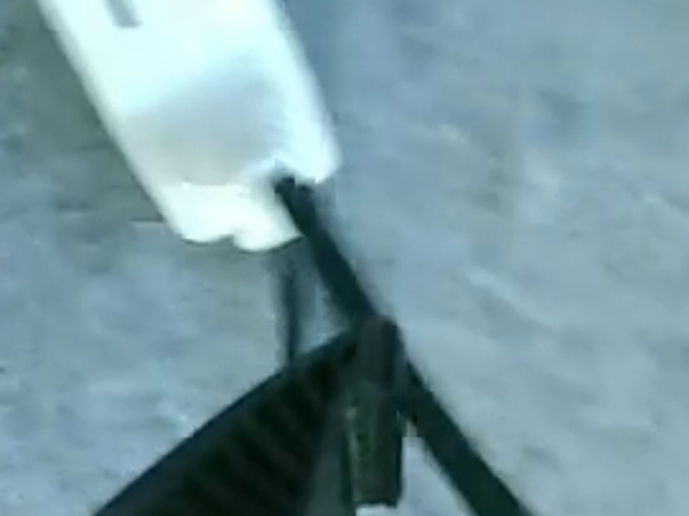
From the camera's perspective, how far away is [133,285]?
0.216 meters

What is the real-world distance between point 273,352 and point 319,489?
11.6cm

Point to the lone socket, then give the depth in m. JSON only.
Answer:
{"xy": [186, 77], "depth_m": 0.190}

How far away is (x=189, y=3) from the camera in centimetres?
18.7

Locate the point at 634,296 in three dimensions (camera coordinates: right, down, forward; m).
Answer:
(0.056, 0.008, 0.219)

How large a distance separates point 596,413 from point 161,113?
0.104 metres

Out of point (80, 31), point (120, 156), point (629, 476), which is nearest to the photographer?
point (80, 31)

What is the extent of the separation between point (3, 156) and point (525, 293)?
96 mm

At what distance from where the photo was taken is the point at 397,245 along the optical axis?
0.214 metres

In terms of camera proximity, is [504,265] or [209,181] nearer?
[209,181]

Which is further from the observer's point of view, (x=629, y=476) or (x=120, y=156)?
(x=629, y=476)

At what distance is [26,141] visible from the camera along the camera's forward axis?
0.205 m

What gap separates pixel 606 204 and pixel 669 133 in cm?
1.8

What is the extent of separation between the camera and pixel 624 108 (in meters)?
0.205

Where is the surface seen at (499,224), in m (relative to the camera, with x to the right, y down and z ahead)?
(0.029, -0.006, 0.213)

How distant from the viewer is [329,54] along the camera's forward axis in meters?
0.200

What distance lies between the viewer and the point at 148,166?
0.193 meters

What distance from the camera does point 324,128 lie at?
20.3cm
